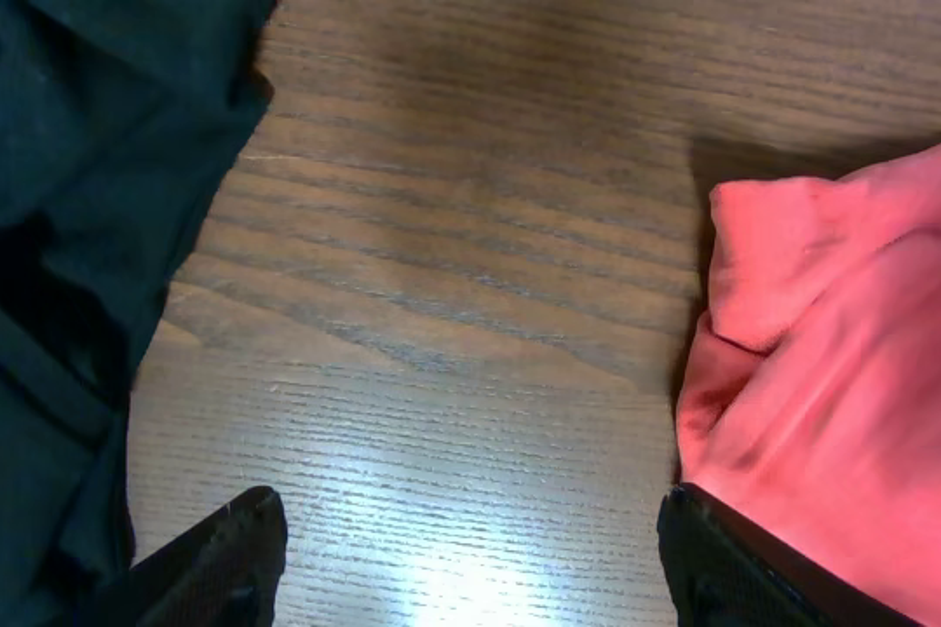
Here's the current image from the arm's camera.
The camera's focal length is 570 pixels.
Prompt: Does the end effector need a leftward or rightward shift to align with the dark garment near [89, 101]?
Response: left

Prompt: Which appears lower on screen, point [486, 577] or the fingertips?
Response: point [486, 577]

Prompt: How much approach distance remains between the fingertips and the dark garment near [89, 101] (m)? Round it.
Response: 0.12 m

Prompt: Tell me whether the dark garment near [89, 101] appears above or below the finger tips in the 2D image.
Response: above

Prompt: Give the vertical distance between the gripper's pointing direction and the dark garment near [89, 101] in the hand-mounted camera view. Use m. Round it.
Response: up by 0.05 m

